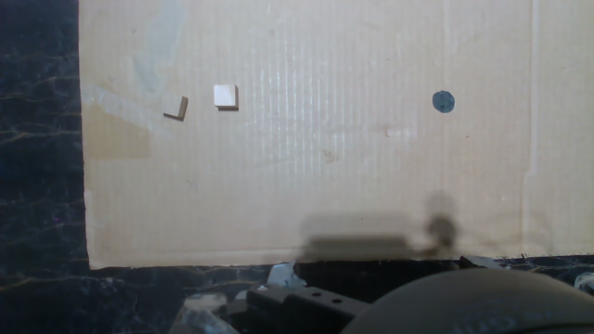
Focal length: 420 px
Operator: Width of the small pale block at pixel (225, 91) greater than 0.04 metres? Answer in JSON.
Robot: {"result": false}
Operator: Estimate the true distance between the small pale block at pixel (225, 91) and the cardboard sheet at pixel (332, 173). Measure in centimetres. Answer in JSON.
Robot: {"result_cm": 12.9}
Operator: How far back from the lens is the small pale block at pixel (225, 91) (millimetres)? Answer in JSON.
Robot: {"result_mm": 393}
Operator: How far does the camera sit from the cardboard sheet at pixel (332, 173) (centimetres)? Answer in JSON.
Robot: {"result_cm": 41.4}
